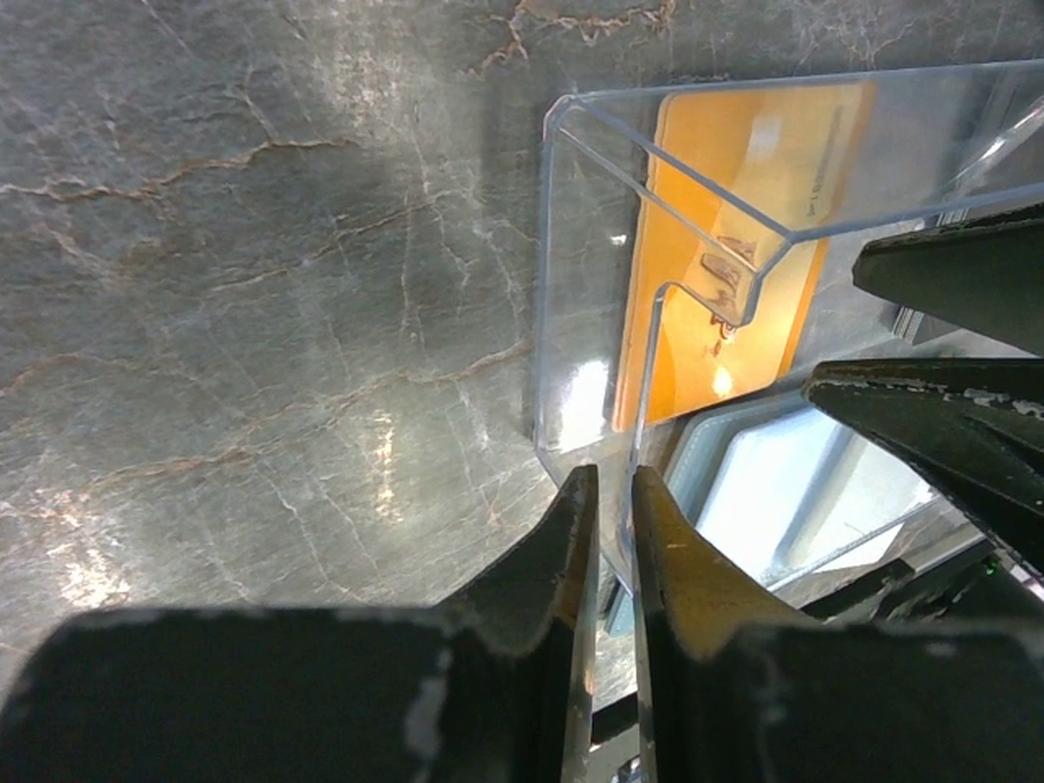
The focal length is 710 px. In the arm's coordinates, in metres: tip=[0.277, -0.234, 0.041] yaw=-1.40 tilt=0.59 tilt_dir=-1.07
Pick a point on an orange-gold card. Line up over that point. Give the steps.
Orange-gold card: pixel (769, 139)
Where the gripper would land: (537, 390)
Gap right in the picture ≈ 0.063 m
Gap up in the picture ≈ 0.051 m
Picture right, in the arm's axes = (cos(yaw), sin(yaw)) = (cos(-1.40), sin(-1.40)) = (0.170, -0.985)
Picture up, in the arm's axes = (-sin(yaw), cos(yaw)) = (0.985, 0.170)
Move = gap right · picture right + gap up · picture up = 0.063 · (0.170, -0.985) + 0.051 · (0.985, 0.170) = (0.061, -0.053) m
Target = tip + move = (0.277, -0.234) + (0.061, -0.053) = (0.338, -0.287) m
Distance to move = √(0.061² + (-0.053)²) = 0.081 m
Lined up before moving (within 0.02 m)? 0.081 ≥ 0.02, so no
